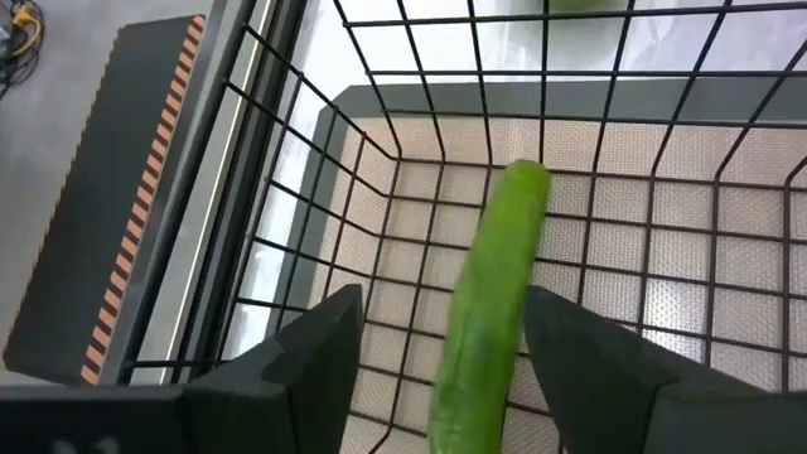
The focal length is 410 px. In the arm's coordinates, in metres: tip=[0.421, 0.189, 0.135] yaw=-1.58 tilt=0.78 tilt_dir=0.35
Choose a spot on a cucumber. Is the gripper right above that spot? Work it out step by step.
Cucumber: pixel (491, 303)
Going straight down, the gripper lands at: (489, 335)
Gap right in the picture ≈ 0.002 m
Gap up in the picture ≈ 0.014 m
Picture right, in the arm's axes = (cos(yaw), sin(yaw)) = (cos(-1.58), sin(-1.58)) = (-0.009, -1.000)
Picture up, in the arm's axes = (-sin(yaw), cos(yaw)) = (1.000, -0.009)
Move = gap right × picture right + gap up × picture up = 0.002 × (-0.009, -1.000) + 0.014 × (1.000, -0.009) = (0.014, -0.002) m
Target = tip + move = (0.421, 0.189) + (0.014, -0.002) = (0.435, 0.187) m
Length of the move = √(0.014² + (-0.002)²) = 0.014 m
Lined up (within 0.02 m)? 0.014 < 0.02, so yes
